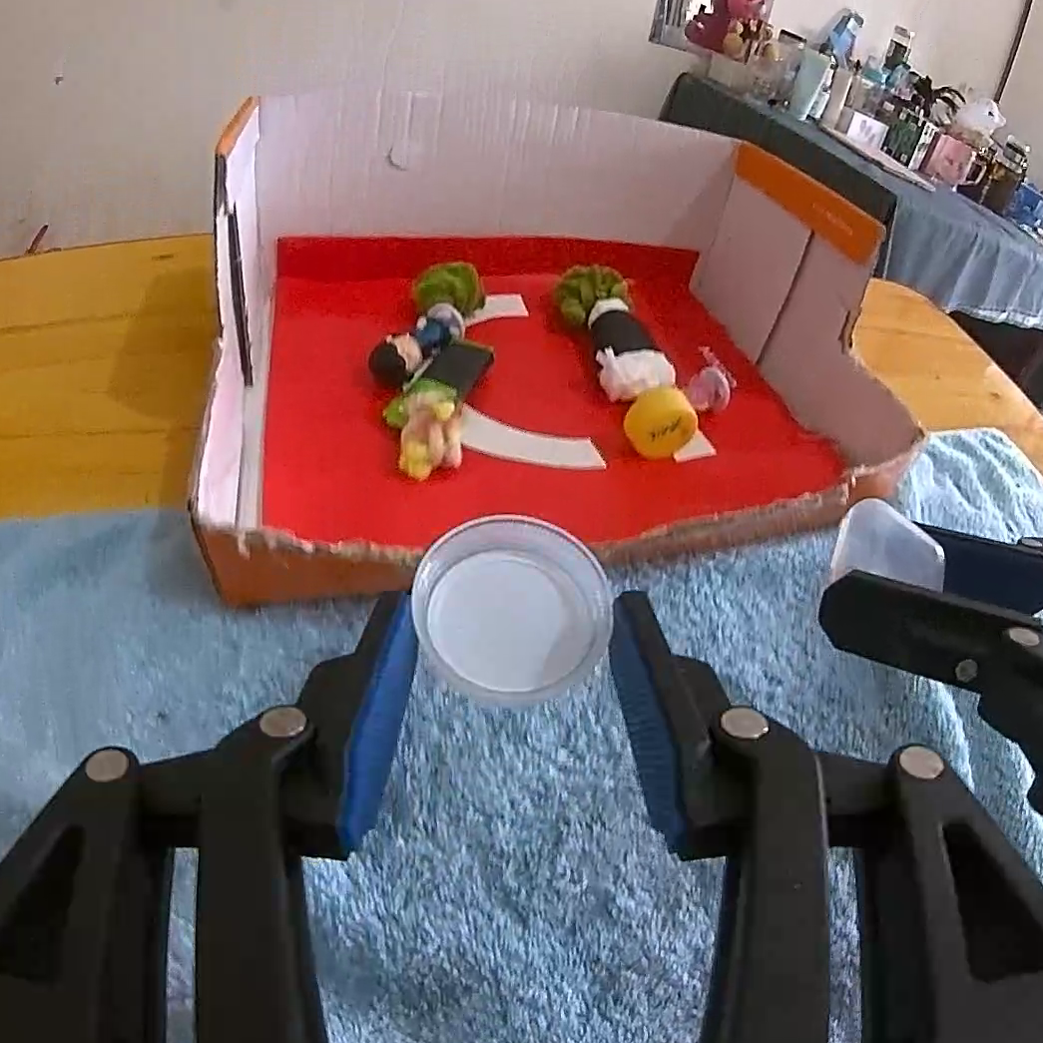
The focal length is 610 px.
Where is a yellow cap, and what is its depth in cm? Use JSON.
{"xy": [662, 425], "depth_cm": 24.2}
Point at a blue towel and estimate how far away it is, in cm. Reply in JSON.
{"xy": [63, 660], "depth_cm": 14.8}
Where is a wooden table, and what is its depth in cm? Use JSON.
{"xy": [13, 360], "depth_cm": 24.5}
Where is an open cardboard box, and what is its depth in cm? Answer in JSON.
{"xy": [801, 231], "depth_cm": 28.0}
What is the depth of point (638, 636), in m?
0.101
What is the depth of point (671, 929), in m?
0.126
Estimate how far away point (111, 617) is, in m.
0.162
